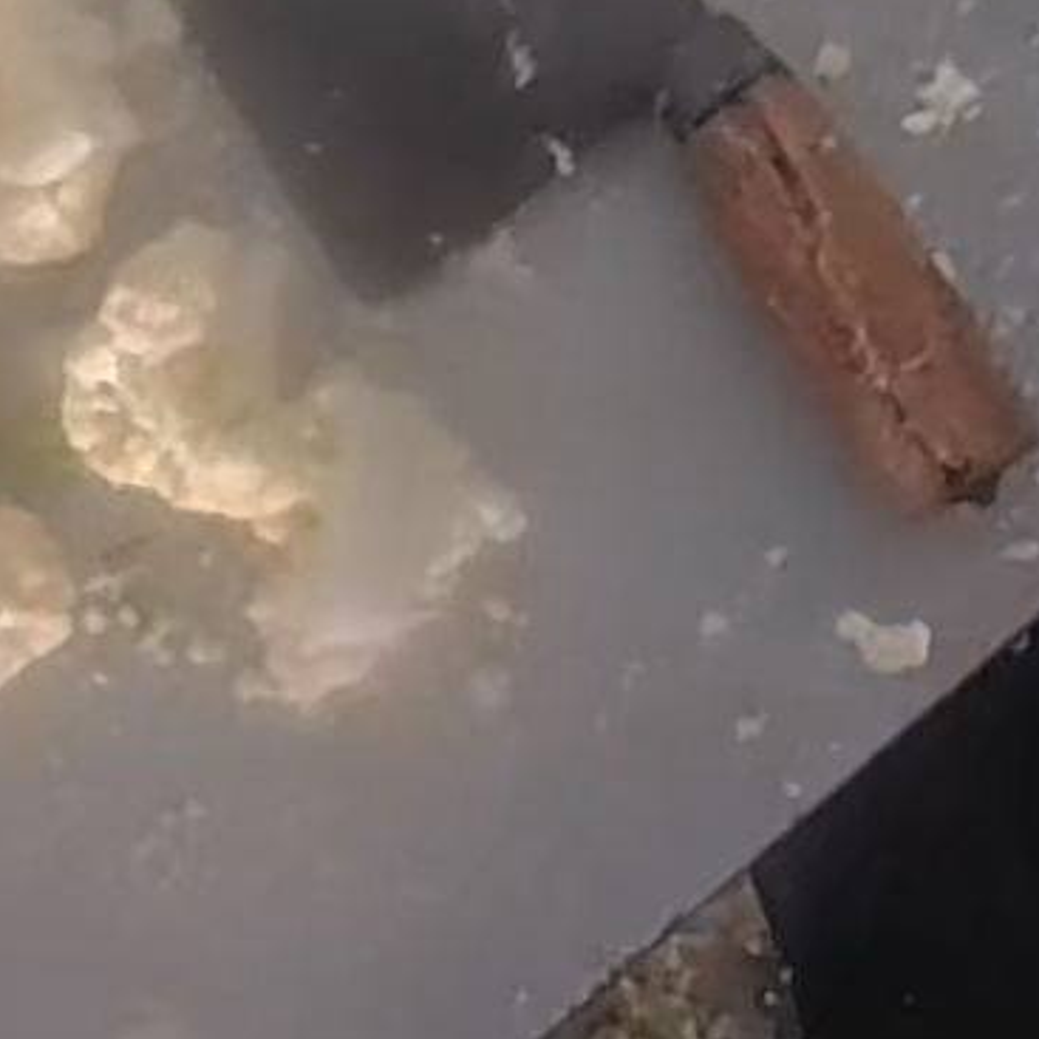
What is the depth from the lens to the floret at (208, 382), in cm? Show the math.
Edge pixels: (192, 221), (192, 513)
Physical size across the view ≈ 5.7 cm
Size in the image = 513 − 221 = 292 px
Focal length ≈ 1770 px
Distance = focal length × physical size ÷ size in the image = 1770 × 5.7 ÷ 292 = 34.6 cm
